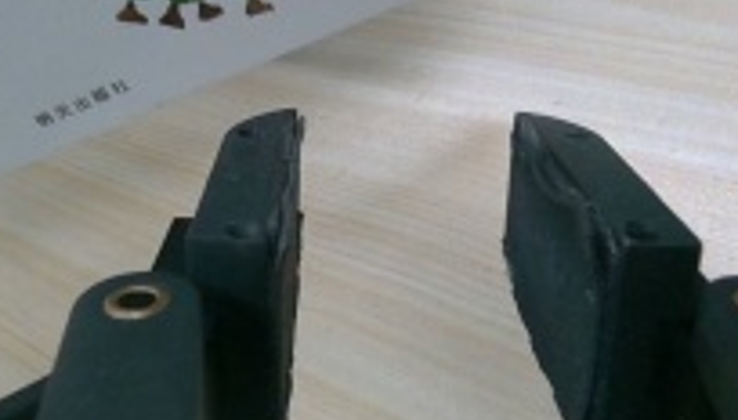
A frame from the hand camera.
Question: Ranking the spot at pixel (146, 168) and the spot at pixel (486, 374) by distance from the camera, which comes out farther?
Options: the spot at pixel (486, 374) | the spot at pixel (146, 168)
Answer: the spot at pixel (146, 168)

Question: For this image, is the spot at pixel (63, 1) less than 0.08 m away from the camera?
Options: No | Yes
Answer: No

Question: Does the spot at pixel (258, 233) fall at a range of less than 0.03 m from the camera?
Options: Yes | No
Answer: No

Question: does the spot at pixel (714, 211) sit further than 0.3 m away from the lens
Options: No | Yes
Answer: No

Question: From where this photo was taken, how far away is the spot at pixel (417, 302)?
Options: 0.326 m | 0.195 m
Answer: 0.195 m

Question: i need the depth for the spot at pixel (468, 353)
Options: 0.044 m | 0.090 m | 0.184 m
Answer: 0.184 m

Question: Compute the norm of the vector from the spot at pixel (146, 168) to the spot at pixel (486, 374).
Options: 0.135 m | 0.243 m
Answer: 0.135 m

